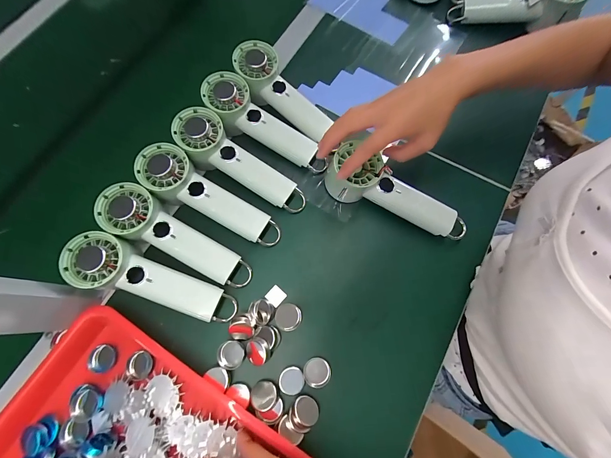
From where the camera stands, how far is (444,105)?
30.1cm

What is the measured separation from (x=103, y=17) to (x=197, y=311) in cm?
121.7

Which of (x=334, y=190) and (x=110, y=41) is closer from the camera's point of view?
(x=334, y=190)

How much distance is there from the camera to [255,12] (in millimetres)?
698

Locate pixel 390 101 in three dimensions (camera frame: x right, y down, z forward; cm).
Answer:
(9.3, -13.9, 30.6)

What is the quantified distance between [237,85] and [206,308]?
30.0 centimetres

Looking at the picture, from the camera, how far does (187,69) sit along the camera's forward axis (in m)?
1.048

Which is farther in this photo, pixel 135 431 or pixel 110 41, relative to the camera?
pixel 110 41

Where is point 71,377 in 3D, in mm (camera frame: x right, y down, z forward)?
(-274, 174, 328)

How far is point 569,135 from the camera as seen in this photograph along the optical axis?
1025mm

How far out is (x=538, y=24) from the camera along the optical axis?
1.527 ft

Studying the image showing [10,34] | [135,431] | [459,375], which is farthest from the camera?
[10,34]

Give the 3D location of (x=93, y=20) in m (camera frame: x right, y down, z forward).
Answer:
(-0.763, -0.752, 1.005)

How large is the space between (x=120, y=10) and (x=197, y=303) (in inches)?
45.86

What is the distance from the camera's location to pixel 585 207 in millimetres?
206

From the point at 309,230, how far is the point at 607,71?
1.274 ft

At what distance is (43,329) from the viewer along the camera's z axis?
0.339 m

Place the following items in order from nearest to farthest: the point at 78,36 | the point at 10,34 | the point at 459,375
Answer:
the point at 459,375
the point at 10,34
the point at 78,36

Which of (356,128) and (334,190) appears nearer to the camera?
(356,128)

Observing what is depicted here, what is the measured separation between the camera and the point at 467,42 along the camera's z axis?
48.9 cm

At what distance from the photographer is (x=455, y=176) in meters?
0.412

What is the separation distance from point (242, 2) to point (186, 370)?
767 millimetres

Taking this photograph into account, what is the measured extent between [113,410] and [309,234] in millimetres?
300
